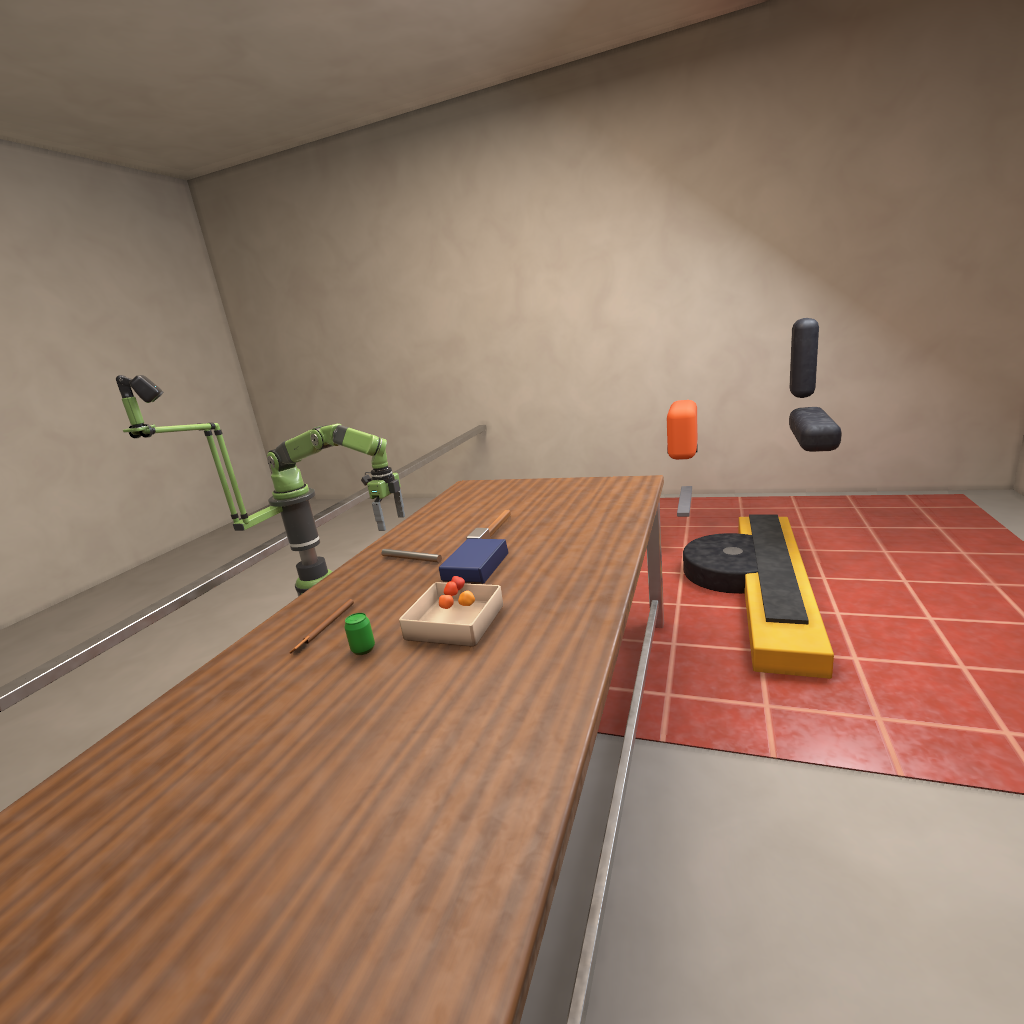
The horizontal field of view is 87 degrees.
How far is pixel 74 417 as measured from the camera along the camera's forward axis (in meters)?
3.894

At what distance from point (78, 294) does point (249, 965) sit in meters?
4.840

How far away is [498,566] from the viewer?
1667 millimetres

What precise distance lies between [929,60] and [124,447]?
230.85 inches

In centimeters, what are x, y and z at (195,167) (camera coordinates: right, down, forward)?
(-263.9, -287.2, 445.8)

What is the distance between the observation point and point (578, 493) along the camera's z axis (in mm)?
2247

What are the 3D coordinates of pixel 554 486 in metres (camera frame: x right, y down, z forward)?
(0.190, -0.114, 2.384)

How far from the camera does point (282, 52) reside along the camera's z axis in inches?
115.73

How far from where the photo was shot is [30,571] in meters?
3.641

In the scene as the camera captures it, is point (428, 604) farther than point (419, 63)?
No

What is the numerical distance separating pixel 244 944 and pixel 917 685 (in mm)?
2239

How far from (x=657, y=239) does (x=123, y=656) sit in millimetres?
4200

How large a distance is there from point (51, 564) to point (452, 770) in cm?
423.1

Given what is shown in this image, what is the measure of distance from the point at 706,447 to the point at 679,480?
0.328 m

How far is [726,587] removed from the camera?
2.737 metres

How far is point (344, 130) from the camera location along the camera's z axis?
4.113 metres

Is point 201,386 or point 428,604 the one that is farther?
point 201,386

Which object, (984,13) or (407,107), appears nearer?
(984,13)

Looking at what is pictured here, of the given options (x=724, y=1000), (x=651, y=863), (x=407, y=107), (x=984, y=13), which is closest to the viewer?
(x=724, y=1000)

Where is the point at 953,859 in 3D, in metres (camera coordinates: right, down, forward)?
(1.142, 0.899, 1.383)

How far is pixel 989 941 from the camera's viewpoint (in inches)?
47.52

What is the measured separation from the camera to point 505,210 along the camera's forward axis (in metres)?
3.952

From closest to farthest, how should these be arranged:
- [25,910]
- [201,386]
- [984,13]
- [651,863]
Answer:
[25,910] < [651,863] < [984,13] < [201,386]
